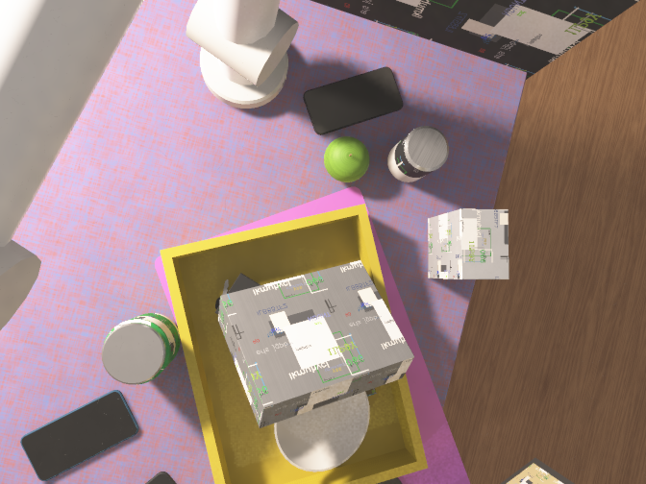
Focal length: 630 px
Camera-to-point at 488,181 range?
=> Looks like 103.0 cm.
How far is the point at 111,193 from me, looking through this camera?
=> Close to 96.4 cm.
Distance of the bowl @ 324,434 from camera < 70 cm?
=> No.
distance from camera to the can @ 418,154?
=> Around 89.3 cm.
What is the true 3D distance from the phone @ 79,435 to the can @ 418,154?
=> Around 63.9 cm.
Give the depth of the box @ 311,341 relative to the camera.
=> Estimated at 81.7 cm.
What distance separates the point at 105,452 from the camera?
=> It's roughly 94.7 cm from the lens.
